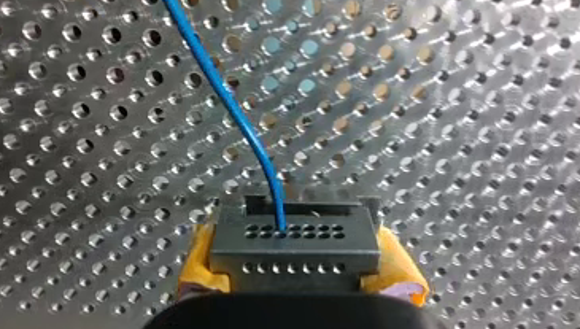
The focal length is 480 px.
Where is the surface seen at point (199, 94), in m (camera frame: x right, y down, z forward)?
(-0.048, -0.037, 0.257)

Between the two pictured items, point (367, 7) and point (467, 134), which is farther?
point (467, 134)

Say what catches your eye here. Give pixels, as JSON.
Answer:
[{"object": "blue cable", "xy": [220, 81]}, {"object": "grey connector", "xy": [294, 237]}]

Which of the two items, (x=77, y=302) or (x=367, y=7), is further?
(x=77, y=302)

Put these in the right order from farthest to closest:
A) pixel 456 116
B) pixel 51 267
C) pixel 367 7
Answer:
pixel 51 267, pixel 456 116, pixel 367 7

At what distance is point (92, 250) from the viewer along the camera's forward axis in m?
0.291

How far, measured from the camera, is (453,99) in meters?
0.261

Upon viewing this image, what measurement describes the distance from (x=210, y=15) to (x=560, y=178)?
0.215 m

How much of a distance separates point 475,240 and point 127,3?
0.236 metres

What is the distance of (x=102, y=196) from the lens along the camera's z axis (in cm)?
27.9

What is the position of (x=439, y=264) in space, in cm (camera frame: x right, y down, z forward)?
(9.3, 6.2, 29.7)

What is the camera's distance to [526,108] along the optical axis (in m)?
0.261

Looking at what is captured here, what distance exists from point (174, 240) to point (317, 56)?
0.138m

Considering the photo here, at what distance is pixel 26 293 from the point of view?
0.301m

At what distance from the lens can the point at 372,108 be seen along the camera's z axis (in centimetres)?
26.0

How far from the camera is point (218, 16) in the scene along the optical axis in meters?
0.242

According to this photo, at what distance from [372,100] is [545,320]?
7.53 inches

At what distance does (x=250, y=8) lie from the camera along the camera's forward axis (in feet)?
0.792
